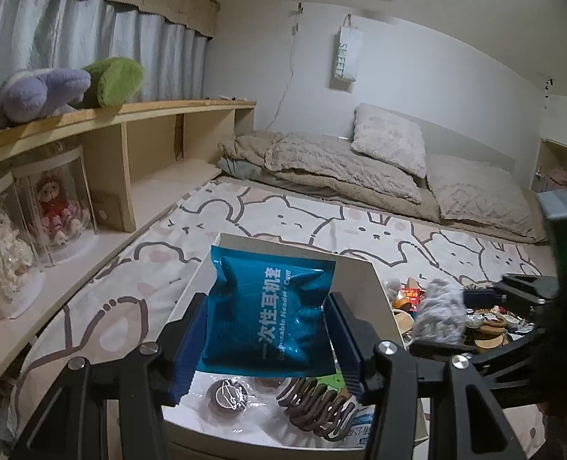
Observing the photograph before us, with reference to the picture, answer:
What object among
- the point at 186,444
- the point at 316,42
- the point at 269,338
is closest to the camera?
the point at 269,338

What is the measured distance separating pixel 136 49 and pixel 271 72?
0.75m

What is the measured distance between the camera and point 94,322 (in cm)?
29.6

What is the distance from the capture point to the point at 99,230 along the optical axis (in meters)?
0.49

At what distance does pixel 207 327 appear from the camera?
102 mm

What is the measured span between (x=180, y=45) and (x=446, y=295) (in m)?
1.30

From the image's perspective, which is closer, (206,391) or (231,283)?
(231,283)

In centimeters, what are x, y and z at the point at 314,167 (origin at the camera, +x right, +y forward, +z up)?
(12.2, 97.5, 24.2)

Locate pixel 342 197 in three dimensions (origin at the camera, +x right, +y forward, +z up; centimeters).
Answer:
(23.2, 99.1, 12.5)

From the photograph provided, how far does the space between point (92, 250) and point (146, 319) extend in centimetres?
22.8

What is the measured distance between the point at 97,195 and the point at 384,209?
0.97 m

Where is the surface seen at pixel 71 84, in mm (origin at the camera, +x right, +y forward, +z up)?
(-267, 206, 191)

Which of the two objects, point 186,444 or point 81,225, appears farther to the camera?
point 81,225

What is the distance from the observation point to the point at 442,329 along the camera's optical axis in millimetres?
151

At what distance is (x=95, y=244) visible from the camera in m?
0.45

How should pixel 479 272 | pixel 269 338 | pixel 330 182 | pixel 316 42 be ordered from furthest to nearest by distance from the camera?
pixel 316 42, pixel 330 182, pixel 479 272, pixel 269 338

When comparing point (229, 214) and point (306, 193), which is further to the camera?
point (306, 193)

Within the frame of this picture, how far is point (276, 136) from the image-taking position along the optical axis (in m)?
1.14

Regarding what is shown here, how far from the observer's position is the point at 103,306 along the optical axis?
32.8 centimetres

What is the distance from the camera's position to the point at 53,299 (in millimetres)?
293

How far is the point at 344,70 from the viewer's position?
107.4 cm

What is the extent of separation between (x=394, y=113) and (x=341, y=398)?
54.03 inches

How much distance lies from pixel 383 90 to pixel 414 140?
1.108 feet
